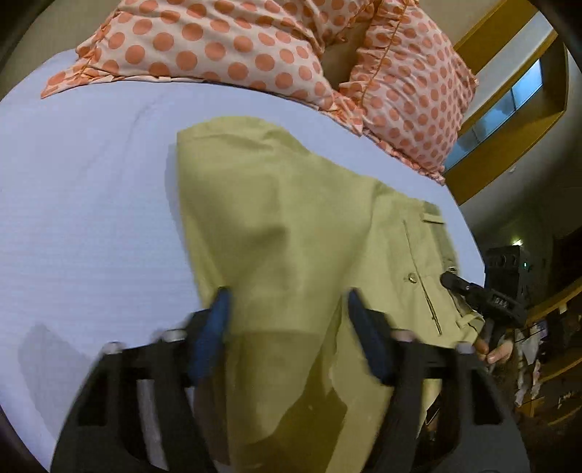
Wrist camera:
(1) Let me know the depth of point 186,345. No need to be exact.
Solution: 7 cm
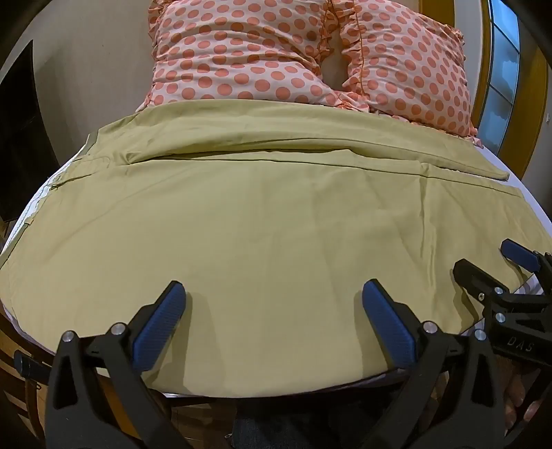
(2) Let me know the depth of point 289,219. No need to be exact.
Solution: 15 cm
